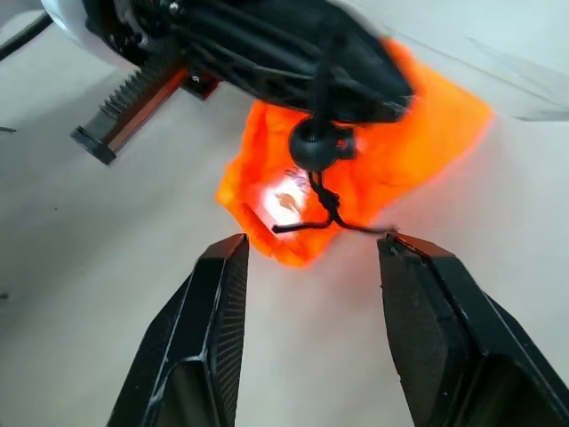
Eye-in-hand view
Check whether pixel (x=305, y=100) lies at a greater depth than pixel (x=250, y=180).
No.
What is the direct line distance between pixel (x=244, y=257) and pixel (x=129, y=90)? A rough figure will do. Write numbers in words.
Three inches.
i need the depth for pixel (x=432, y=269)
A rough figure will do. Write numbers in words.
Three inches.
